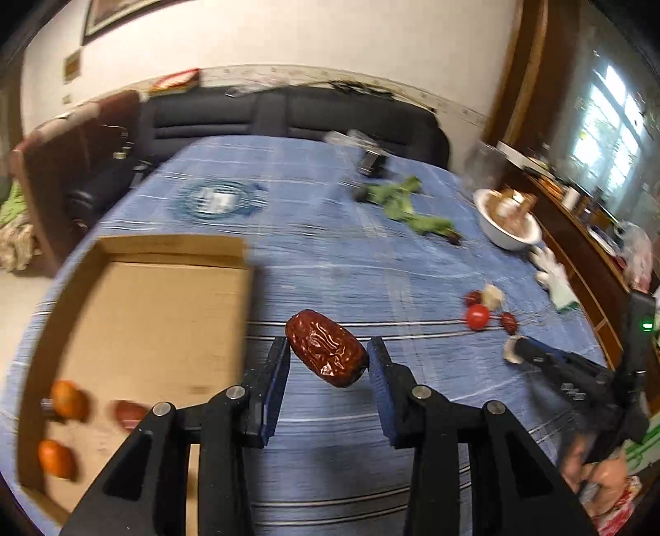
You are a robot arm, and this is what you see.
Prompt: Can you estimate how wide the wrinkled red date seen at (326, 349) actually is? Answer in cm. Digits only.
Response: 2.5

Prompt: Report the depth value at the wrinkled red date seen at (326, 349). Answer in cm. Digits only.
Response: 11.1

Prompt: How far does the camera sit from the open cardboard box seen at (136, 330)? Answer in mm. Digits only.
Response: 179

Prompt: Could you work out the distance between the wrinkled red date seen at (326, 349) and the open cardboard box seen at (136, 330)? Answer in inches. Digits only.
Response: 7.4

